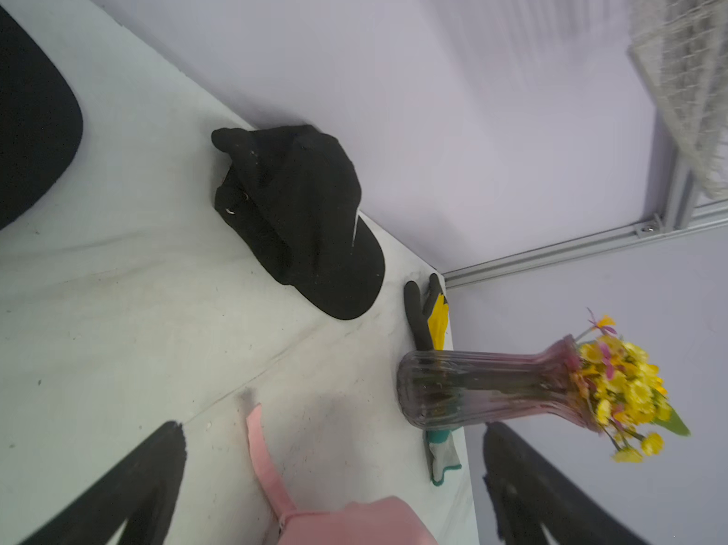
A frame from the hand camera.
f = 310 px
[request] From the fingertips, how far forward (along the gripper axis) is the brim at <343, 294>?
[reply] 25.1 cm
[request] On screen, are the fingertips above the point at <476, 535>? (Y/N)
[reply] Y
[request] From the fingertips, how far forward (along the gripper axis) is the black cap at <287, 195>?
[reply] 18.3 cm
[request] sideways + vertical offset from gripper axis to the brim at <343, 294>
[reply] 0.5 cm to the right / 10.9 cm down
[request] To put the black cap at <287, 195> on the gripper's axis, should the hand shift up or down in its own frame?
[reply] Up
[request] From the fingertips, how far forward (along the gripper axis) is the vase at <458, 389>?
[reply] 22.9 cm
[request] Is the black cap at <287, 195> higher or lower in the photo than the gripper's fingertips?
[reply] Higher
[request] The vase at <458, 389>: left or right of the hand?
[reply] Right
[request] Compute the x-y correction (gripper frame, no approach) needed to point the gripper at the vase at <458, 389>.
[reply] 15.4 cm to the right / 23.1 cm down
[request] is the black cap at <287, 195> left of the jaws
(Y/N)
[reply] Y
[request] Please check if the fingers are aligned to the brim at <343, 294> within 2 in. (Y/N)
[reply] N
